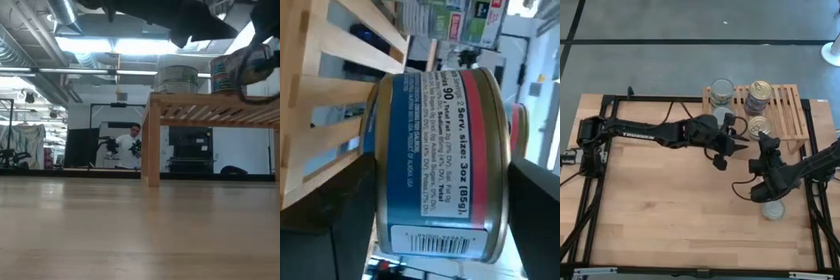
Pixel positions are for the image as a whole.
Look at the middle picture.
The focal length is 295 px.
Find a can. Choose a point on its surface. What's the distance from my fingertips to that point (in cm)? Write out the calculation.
Where the fingertips would meet: at (440, 166), depth ~ 10.9 cm
Can: at (437, 176), depth ~ 9.4 cm
Forward = object depth - fingertip depth = 9.4 - 10.9 = -1.5 cm
Right of the fingertips ~ -0.2 cm
Down from the fingertips ~ 0.1 cm
Total distance = sqrt(forward**2 + right**2 + down**2) = sqrt((-1.5)**2 + (-0.2)**2 + 0.1**2) = 1.5 cm
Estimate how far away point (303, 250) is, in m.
0.046
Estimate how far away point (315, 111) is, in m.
0.171
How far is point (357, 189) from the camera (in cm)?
7.4
